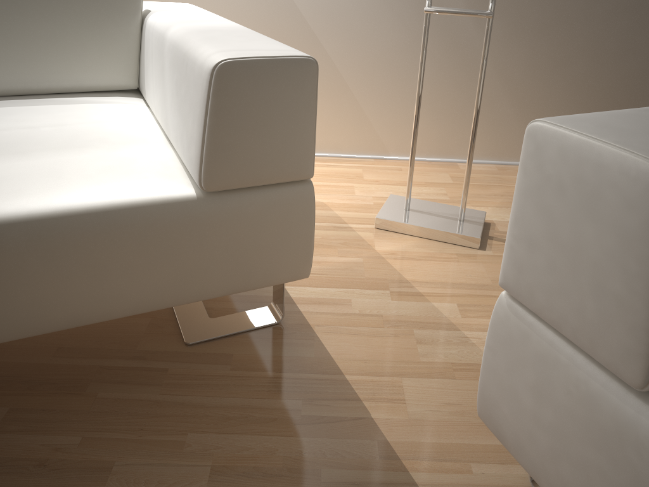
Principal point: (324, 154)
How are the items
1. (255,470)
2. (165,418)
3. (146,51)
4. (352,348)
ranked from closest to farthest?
(255,470) → (165,418) → (352,348) → (146,51)

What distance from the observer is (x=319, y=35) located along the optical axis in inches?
77.3

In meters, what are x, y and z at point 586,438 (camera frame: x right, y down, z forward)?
(0.25, 0.27, 0.52)

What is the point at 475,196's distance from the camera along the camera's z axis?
71.6 inches

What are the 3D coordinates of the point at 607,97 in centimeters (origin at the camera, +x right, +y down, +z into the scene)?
(104, -21, 203)

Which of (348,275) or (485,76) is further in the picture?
(485,76)

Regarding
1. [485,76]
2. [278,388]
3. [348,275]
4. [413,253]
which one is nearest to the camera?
[278,388]

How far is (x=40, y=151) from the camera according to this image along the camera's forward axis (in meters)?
0.90

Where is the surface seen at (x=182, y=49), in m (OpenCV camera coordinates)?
(-0.24, -0.18, 0.93)

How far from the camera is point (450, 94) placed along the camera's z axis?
6.67 ft

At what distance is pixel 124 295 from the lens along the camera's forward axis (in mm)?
820

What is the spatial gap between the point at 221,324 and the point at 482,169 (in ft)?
4.12

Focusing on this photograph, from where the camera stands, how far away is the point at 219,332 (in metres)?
1.10

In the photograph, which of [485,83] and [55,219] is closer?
[55,219]

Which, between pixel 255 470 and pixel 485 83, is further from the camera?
pixel 485 83

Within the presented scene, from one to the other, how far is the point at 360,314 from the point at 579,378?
0.69 meters

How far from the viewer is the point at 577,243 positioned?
0.51m

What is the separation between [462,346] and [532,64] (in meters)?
1.23

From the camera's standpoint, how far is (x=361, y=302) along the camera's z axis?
4.03 ft

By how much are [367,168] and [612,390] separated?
152 centimetres

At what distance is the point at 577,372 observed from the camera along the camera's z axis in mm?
532

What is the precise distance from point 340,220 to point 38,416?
900 mm

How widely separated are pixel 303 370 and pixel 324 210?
68cm
